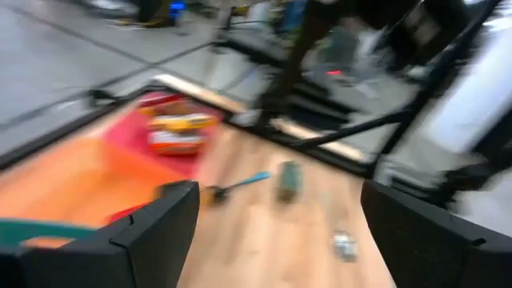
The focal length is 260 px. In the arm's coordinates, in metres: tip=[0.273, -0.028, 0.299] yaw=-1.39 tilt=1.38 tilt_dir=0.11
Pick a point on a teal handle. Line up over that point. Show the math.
Teal handle: pixel (20, 230)
Where the gripper would land: below the image
Gap right in the image ~ -0.190 m
Gap up in the image ~ 0.091 m
Image right, in the arm's axes = (cos(yaw), sin(yaw)) = (cos(-1.39), sin(-1.39)) = (0.180, -0.984)
Image up, in the arm's axes = (-sin(yaw), cos(yaw)) = (0.984, 0.180)
Move = gap right * image right + gap up * image up = -0.190 * (0.180, -0.984) + 0.091 * (0.984, 0.180) = (0.055, 0.203) m
Goal = tip + move = (0.273, -0.028) + (0.055, 0.203) = (0.328, 0.175) m
Length of the move = sqrt(0.055**2 + 0.203**2) = 0.210 m
Lined up already (within 0.02 m)? 0.210 >= 0.02, so no
